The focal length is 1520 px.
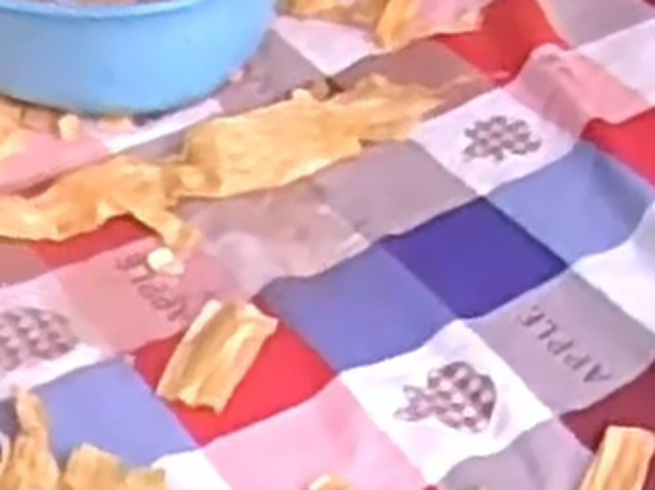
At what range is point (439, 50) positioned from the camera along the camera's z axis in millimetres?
924

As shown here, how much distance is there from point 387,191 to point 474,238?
58 mm

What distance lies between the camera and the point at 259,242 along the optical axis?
79.3cm

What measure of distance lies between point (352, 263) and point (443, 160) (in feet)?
0.33

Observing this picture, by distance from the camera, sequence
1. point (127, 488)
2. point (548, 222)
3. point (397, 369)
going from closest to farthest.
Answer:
1. point (127, 488)
2. point (397, 369)
3. point (548, 222)

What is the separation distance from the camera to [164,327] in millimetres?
749

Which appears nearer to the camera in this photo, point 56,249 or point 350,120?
point 56,249

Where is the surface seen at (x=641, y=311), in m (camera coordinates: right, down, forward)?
(0.154, 0.032, 0.753)

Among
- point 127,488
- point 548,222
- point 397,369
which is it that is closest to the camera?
point 127,488

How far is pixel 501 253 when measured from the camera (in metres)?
0.79

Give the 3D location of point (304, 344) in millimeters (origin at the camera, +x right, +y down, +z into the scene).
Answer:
(-11, 48, 734)

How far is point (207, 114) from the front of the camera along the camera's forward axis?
0.88 meters

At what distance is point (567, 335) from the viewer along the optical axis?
0.74m

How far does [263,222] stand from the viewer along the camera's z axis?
80.4 cm

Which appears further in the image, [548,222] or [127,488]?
[548,222]

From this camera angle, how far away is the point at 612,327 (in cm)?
74.6

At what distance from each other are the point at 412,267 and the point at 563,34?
22.9cm

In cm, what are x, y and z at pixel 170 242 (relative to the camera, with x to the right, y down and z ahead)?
(-8.2, -0.1, 79.3)

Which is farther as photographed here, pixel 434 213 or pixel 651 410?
pixel 434 213

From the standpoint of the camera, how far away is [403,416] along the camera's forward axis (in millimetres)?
705

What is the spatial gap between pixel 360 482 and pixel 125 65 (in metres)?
0.28

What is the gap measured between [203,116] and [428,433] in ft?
0.86

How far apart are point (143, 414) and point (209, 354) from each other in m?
0.05
